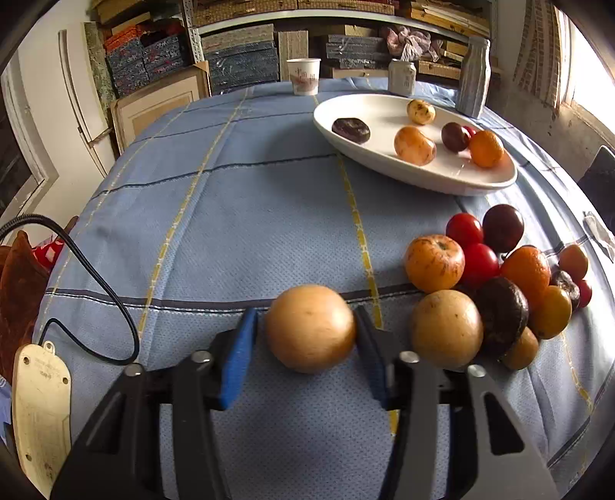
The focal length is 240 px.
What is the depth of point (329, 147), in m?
0.253
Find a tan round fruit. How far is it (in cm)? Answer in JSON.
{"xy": [310, 328], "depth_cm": 9.7}
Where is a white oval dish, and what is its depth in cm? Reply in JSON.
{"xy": [454, 181], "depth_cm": 14.9}
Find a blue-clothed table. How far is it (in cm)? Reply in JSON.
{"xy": [238, 215], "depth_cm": 19.0}
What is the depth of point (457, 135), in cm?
21.3
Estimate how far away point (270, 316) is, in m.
0.107
